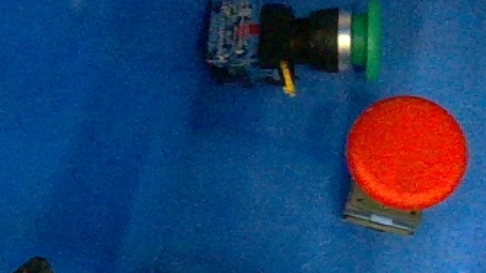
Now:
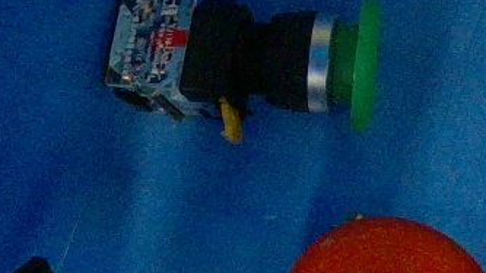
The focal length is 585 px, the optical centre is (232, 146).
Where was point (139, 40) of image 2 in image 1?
[226, 32]
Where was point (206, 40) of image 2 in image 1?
[271, 29]
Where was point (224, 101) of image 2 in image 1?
[284, 66]
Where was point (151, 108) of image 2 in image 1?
[233, 81]
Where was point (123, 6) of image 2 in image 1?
[213, 12]
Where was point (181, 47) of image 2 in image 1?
[255, 34]
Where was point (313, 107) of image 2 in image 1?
[341, 67]
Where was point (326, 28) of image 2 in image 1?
[347, 16]
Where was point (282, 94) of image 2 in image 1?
[321, 60]
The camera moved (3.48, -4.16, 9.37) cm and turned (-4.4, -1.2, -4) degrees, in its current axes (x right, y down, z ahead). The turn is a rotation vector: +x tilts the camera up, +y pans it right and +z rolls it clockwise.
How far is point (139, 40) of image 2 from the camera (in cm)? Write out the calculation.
Same point in image 1: (226, 32)
Lens distortion: small
With the camera's turn undone = (226, 32) rotated by (4.4, 1.2, 4) degrees = (248, -15)
Disparity in x = 248 - 139 = 109 px
Pixels from centre = 248 - 232 = 16 px
Depth = (focal length * move right - pixels from centre * move ahead) / disparity = (585 * 3.48 - 16 * 9.37) / 109 = (2035.8 - 149.92) / 109 = 1885.88 / 109 = 17.3 cm
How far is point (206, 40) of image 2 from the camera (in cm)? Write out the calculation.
Same point in image 1: (271, 29)
Lens distortion: small
With the camera's turn undone = (271, 29) rotated by (4.4, 1.2, 4) degrees = (294, -15)
Disparity in x = 294 - 206 = 88 px
Pixels from centre = 294 - 232 = 62 px
Depth = (focal length * move right - pixels from centre * move ahead) / disparity = (585 * 3.48 - 62 * 9.37) / 88 = (2035.8 - 580.94) / 88 = 1454.86 / 88 = 16.5 cm
